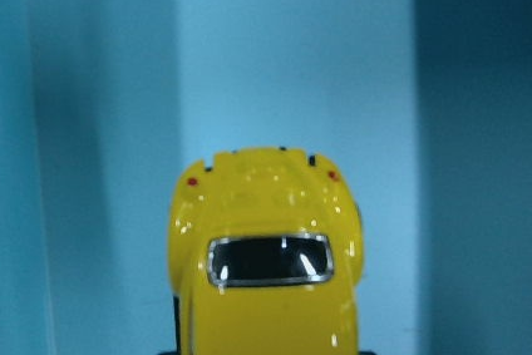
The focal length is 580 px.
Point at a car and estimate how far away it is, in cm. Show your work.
Pixel: (266, 228)
Opposite edges: (177, 312), (355, 312)
Span in the image = 355 − 177 = 178 px
True span ≈ 4.2 cm
Depth = focal length × true span ÷ span in the image = 580 × 4.2 ÷ 178 = 13.7 cm
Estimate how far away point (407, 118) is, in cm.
24.4
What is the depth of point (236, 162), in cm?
14.5
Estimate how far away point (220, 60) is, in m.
0.236
